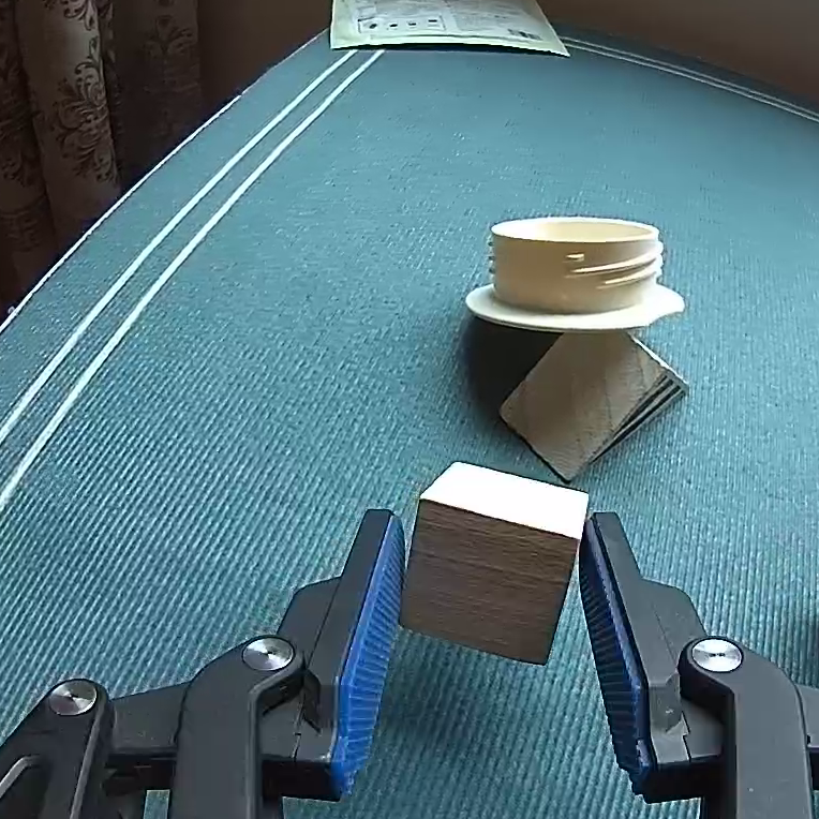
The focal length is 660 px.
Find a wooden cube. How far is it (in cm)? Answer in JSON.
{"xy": [494, 547], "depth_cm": 11.5}
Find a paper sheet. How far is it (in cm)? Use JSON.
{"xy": [369, 14], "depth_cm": 37.7}
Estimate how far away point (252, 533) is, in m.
0.151
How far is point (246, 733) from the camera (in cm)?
6.2
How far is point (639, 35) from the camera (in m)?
0.456
